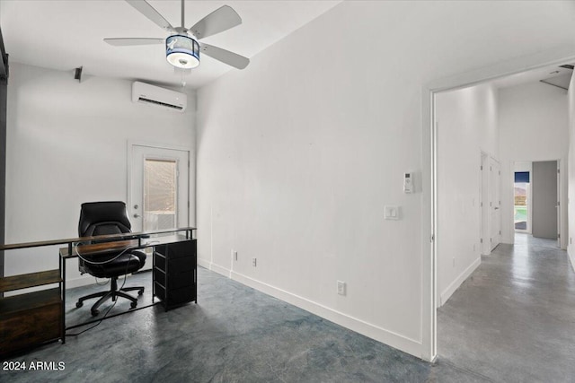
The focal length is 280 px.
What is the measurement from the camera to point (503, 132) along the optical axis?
6832 mm

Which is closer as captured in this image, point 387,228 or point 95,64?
point 387,228

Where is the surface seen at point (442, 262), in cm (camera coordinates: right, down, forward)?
(176, 81, 314)

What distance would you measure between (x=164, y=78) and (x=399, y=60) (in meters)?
3.49

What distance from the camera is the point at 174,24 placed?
2824mm

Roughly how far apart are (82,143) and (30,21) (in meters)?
1.51

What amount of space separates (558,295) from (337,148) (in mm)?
3341

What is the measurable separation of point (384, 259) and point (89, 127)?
414 cm

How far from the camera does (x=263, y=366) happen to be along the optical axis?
2.00 meters

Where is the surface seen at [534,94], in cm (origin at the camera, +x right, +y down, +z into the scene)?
(568, -224, 636)

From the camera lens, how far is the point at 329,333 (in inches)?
97.3

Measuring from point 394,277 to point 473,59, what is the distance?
67.0 inches

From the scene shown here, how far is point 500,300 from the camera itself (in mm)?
3203

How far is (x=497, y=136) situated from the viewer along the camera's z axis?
662cm

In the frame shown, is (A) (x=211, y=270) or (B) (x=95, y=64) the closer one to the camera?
(B) (x=95, y=64)

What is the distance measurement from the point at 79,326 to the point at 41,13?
9.54 feet

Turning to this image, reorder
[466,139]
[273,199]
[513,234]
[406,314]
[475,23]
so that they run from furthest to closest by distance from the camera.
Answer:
[513,234] > [466,139] > [273,199] > [406,314] > [475,23]

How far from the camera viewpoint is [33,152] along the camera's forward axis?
11.3ft

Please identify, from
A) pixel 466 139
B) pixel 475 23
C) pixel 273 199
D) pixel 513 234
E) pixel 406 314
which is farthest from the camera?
pixel 513 234

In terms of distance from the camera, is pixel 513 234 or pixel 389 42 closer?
pixel 389 42

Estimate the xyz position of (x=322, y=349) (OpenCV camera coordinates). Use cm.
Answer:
(28, 127, 221)

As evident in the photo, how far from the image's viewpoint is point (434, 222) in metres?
2.12

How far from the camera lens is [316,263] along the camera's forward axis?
9.45 ft
